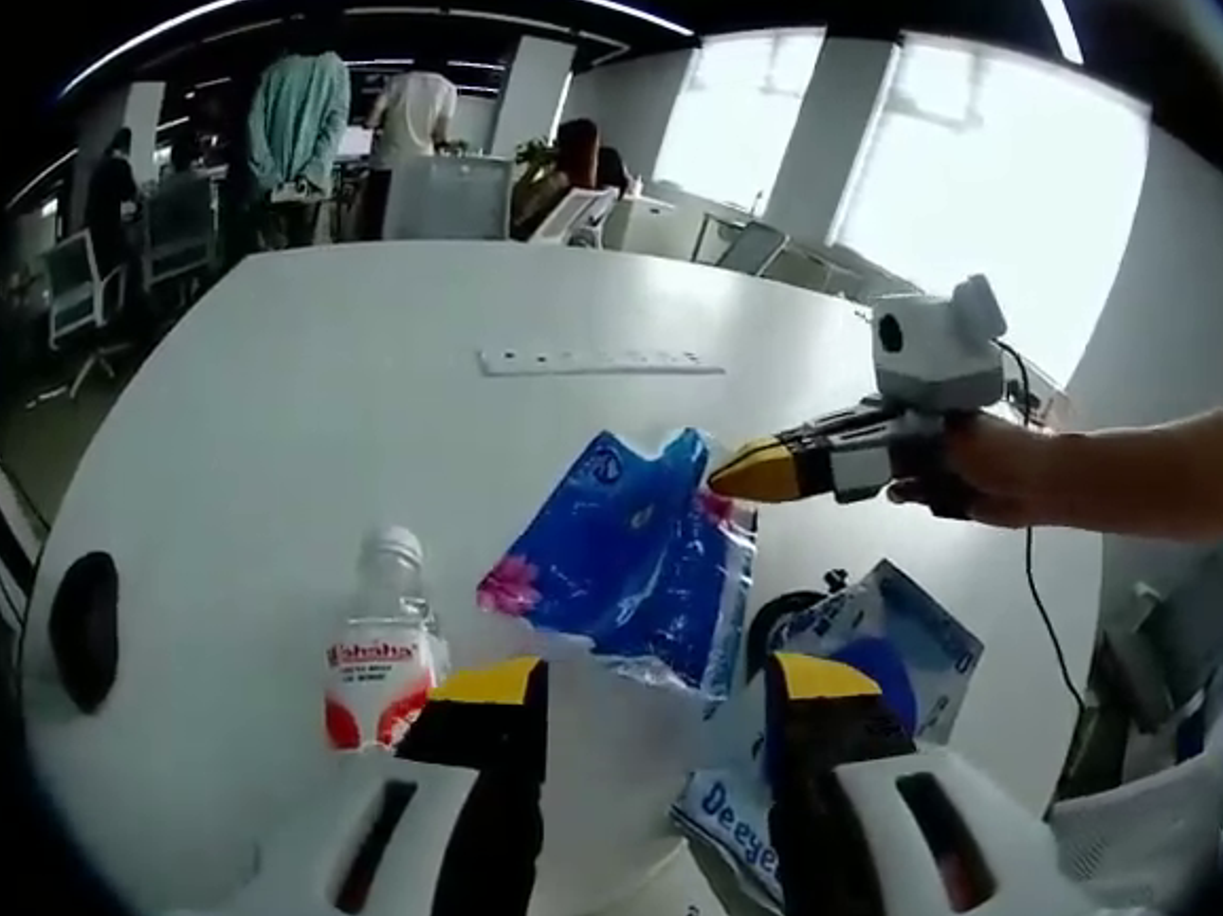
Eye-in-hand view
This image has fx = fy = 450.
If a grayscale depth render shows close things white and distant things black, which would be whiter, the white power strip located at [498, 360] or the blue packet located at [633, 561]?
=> the blue packet
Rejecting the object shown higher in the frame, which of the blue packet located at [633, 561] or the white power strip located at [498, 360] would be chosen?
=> the blue packet
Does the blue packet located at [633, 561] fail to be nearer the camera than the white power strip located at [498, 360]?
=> no
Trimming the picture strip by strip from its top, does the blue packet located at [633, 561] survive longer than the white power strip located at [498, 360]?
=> yes
